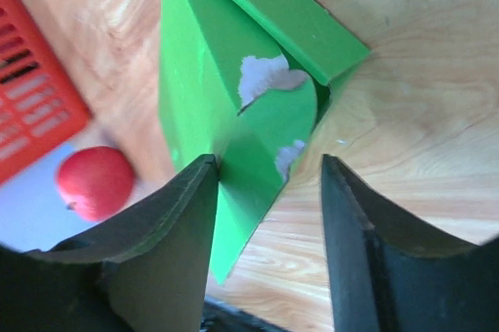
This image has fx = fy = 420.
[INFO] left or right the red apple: Left
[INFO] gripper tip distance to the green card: 4 cm
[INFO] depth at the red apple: 42 cm
